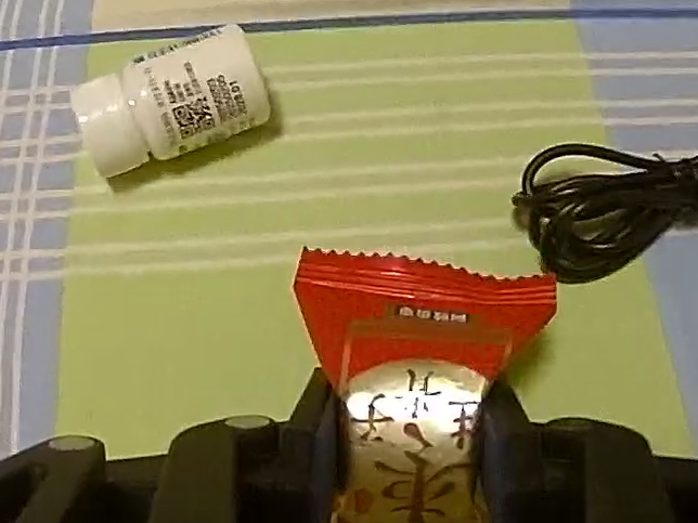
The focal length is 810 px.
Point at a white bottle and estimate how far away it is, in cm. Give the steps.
Pixel: (197, 92)
Endpoints: (80, 134), (259, 70)
Size in the image = √((259 - 80)² + (134 - 70)²) = 190 px
Physical size ≈ 4.7 cm
Depth = focal length × physical size / size in the image = 810 × 4.7 / 190 = 20.0 cm
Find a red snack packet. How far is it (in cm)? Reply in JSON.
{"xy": [409, 337], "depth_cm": 14.2}
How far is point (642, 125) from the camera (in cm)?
22.2
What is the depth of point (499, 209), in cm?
20.5
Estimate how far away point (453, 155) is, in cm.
21.2
